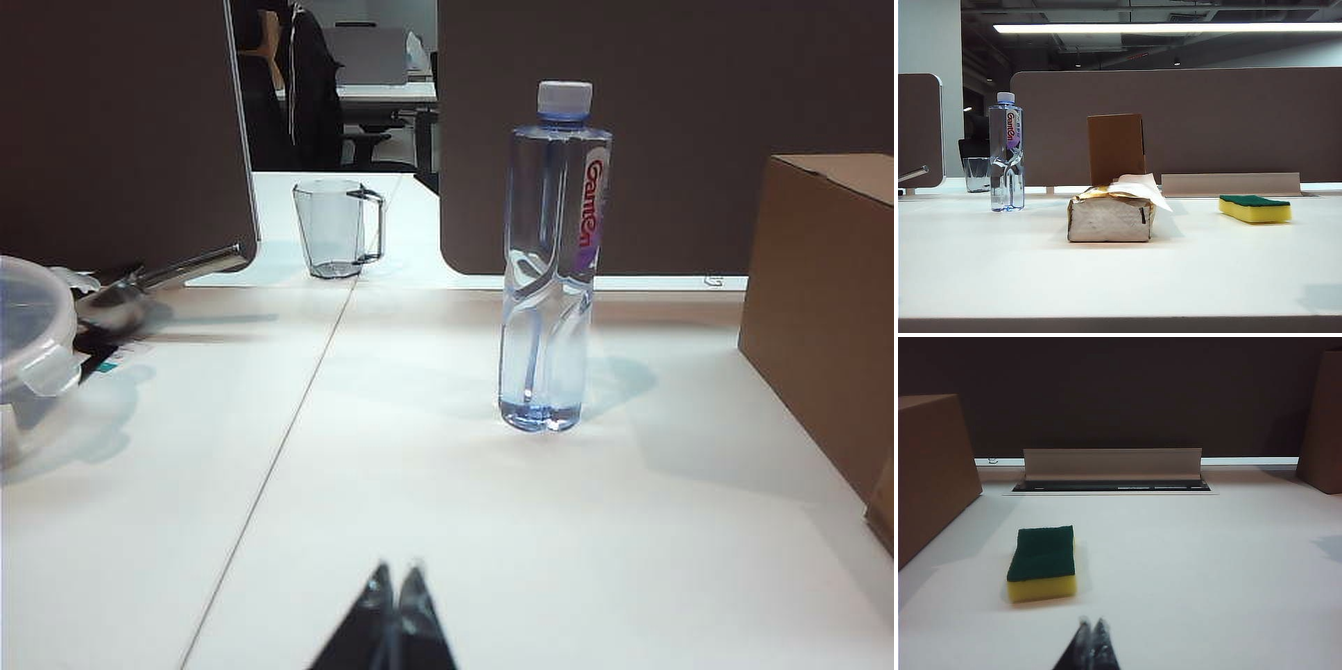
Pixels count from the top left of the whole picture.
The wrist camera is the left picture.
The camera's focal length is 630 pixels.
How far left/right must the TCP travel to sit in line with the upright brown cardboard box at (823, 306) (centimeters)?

right by 25 centimeters

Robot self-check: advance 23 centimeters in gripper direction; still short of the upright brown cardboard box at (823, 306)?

yes

